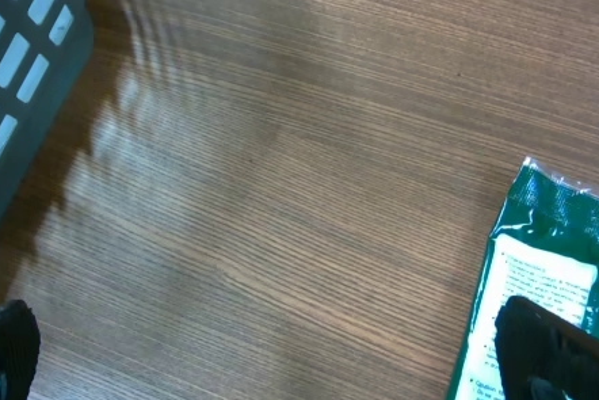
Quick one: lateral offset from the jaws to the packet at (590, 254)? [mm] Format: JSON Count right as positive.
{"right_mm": 173}
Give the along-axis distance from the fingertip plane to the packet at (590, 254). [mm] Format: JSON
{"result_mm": 120}
